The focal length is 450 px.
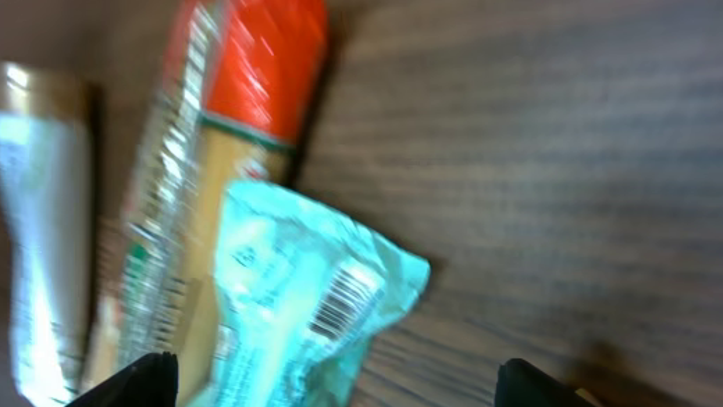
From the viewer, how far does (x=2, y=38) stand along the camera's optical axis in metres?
0.330

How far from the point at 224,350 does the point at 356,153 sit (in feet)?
0.313

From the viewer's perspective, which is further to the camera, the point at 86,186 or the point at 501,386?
the point at 86,186

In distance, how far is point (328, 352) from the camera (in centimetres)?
15.9

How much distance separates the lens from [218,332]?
177 mm

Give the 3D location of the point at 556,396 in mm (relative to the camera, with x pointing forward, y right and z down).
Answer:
(74, 32, 32)

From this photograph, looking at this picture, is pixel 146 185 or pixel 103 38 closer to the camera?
pixel 146 185

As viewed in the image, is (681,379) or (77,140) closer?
(681,379)

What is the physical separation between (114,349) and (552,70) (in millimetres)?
213

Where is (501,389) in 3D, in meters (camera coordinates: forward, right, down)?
(0.095, 0.029, 0.039)

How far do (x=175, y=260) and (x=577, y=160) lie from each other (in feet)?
0.501

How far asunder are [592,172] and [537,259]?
33mm

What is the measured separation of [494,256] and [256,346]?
0.304 ft

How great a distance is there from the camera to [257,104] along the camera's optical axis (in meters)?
0.170

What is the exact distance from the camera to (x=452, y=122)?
171mm

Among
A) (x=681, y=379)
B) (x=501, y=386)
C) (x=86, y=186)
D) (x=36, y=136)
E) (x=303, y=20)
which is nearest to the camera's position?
(x=501, y=386)

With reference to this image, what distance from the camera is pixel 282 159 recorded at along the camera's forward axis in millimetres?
184

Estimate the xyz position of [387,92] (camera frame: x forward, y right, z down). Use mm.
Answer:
(183, 10, -45)

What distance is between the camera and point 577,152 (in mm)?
152

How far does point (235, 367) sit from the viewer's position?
168mm

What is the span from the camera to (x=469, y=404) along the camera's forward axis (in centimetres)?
16.5

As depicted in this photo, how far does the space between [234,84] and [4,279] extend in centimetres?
29.1

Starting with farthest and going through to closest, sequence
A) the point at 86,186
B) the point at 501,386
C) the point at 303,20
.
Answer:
the point at 86,186 → the point at 303,20 → the point at 501,386
